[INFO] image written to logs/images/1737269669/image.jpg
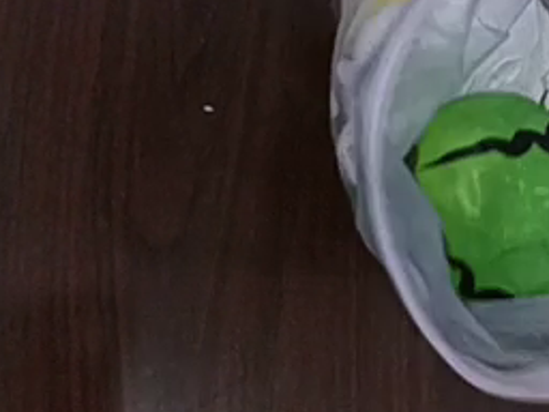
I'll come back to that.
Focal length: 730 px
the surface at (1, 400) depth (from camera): 32 cm.
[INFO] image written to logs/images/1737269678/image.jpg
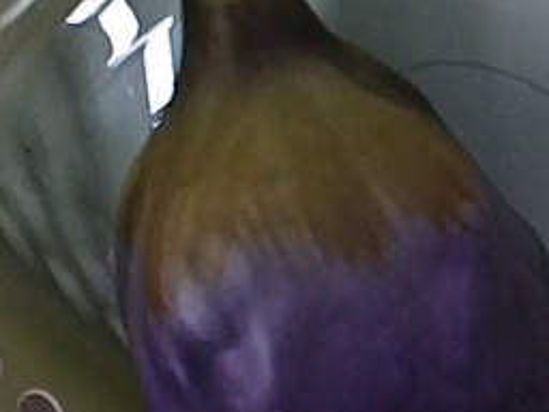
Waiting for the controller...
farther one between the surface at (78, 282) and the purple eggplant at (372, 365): The surface at (78, 282).
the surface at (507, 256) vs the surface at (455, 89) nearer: The surface at (507, 256).
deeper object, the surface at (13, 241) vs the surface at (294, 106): The surface at (13, 241).
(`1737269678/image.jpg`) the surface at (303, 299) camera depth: 7 cm.
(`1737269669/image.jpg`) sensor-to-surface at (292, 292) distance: 38 cm.
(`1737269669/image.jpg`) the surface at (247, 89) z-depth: 39 cm.
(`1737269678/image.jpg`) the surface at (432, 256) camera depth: 7 cm.
